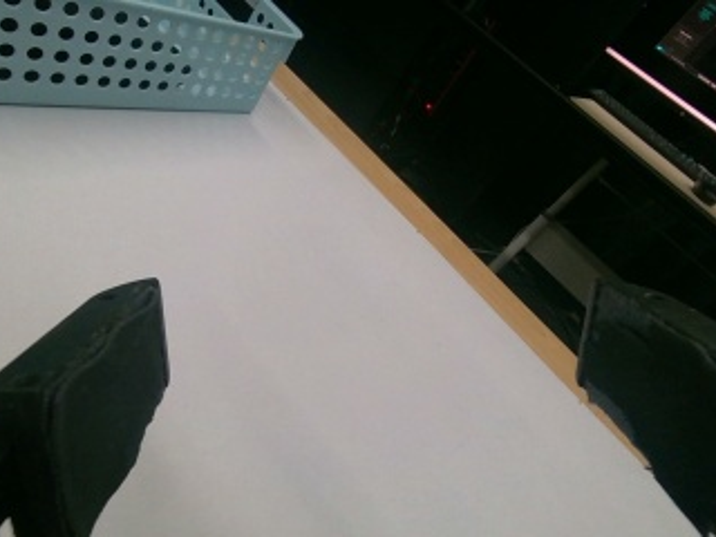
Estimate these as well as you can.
For this image, determine the depth of the point at [441, 283].
A: 42.1 cm B: 24.7 cm
Answer: A
For this image, determine the depth of the point at [50, 236].
A: 11.4 cm B: 24.2 cm
Answer: B
For this image, determine the depth of the point at [488, 180].
A: 172.0 cm B: 300.0 cm
Answer: A
